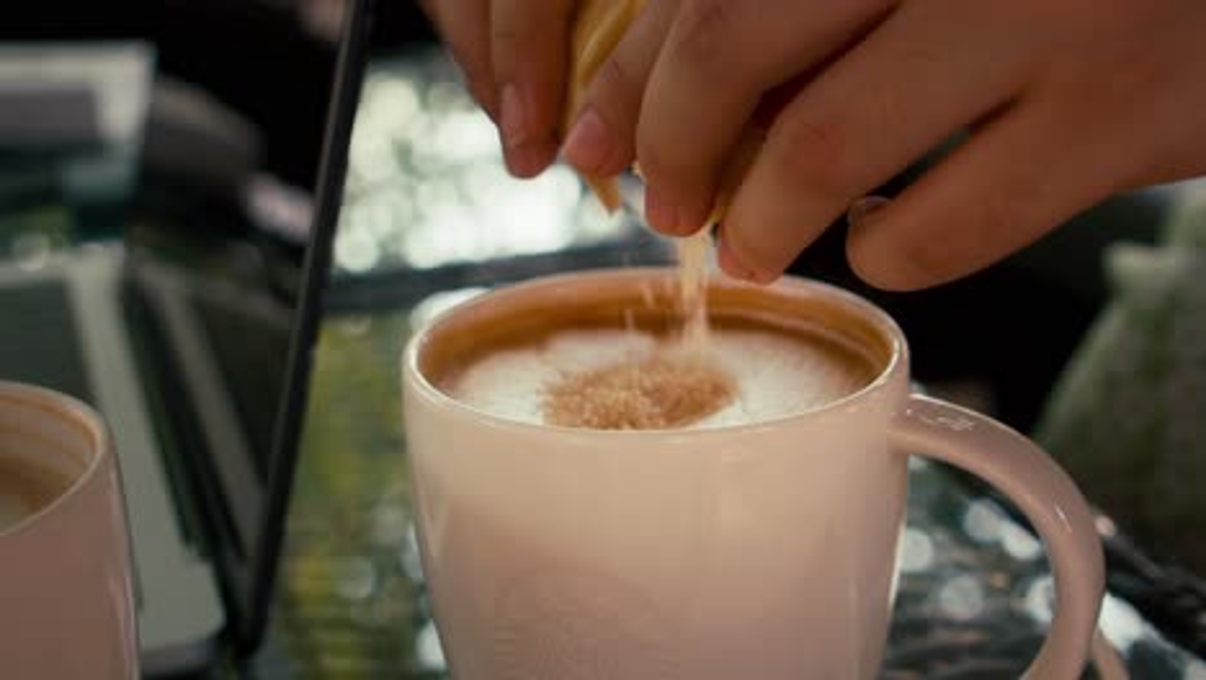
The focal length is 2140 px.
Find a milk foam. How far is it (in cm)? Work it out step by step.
Pixel: (727, 351)
Edges: (449, 387), (861, 377)
Span in the image = sqrt((861 - 449)**2 + (387 - 377)**2) = 412 px
Actual span ~ 7.3 cm
Depth = focal length * actual span / span in the image = 2140 * 7.3 / 412 = 37.9 cm
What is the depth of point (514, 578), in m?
0.338
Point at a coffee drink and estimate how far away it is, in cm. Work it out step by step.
Pixel: (663, 379)
Edges: (447, 390), (869, 374)
Span in the image = sqrt((869 - 447)**2 + (390 - 374)**2) = 422 px
Actual span ~ 7.4 cm
Depth = focal length * actual span / span in the image = 2140 * 7.4 / 422 = 37.5 cm
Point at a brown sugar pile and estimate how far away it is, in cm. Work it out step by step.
Pixel: (640, 395)
Edges: (545, 405), (735, 387)
Span in the image = sqrt((735 - 545)**2 + (405 - 387)**2) = 191 px
Actual span ~ 3.2 cm
Depth = focal length * actual span / span in the image = 2140 * 3.2 / 191 = 35.9 cm
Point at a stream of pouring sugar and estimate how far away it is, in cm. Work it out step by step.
Pixel: (694, 287)
Edges: (694, 235), (694, 349)
Span in the image = 349 - 235 = 114 px
Actual span ~ 2.0 cm
Depth = focal length * actual span / span in the image = 2140 * 2.0 / 114 = 37.5 cm
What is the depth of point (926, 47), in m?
0.306
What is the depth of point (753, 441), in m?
0.327
